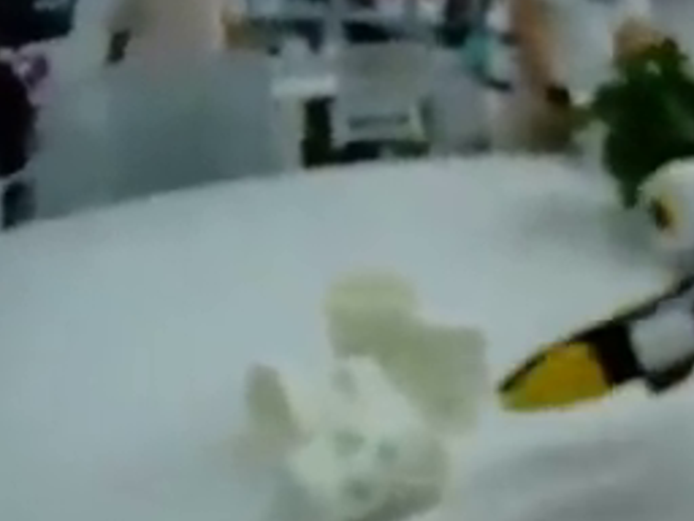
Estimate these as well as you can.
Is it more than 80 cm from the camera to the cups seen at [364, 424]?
No
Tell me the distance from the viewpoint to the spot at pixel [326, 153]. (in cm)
About 296.0 cm
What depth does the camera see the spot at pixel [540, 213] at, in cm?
About 92.4 cm
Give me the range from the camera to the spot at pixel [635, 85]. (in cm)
About 70.2 cm
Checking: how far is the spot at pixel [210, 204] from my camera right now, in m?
About 0.982 m
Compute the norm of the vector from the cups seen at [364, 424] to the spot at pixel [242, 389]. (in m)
About 0.177 m
